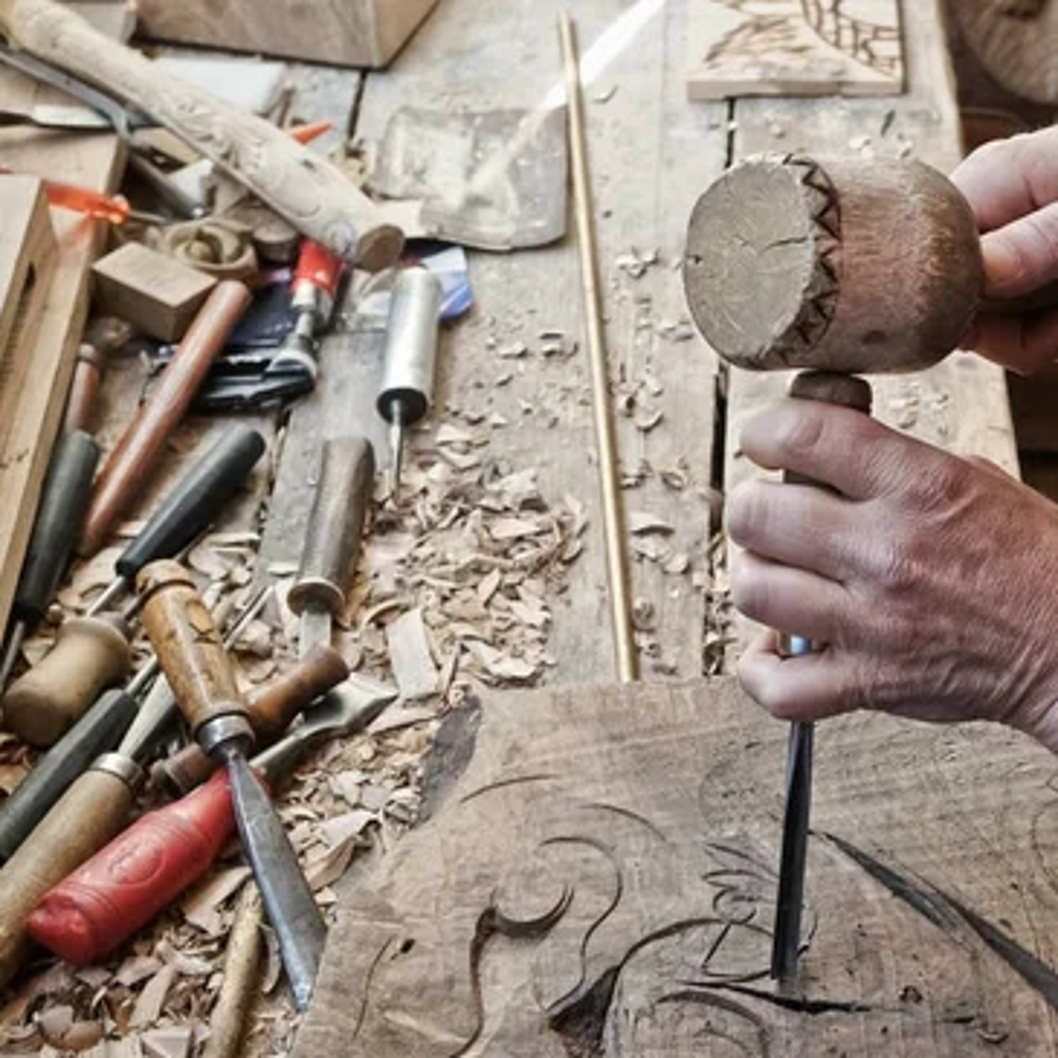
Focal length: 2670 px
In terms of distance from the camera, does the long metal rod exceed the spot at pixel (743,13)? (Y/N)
N
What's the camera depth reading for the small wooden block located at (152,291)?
1.44 m
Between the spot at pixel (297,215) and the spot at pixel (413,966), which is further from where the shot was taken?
the spot at pixel (297,215)
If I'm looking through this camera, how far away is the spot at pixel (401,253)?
1.52 m
